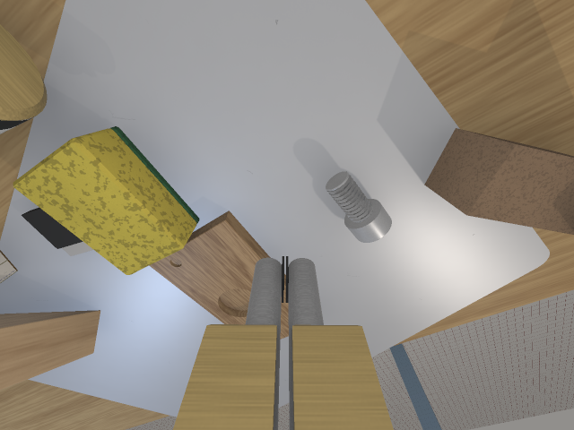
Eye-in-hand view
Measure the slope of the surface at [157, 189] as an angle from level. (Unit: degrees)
89

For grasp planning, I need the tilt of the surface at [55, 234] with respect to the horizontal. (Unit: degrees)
0

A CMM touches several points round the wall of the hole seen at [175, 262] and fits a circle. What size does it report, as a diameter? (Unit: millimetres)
10

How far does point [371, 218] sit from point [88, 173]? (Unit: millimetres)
181

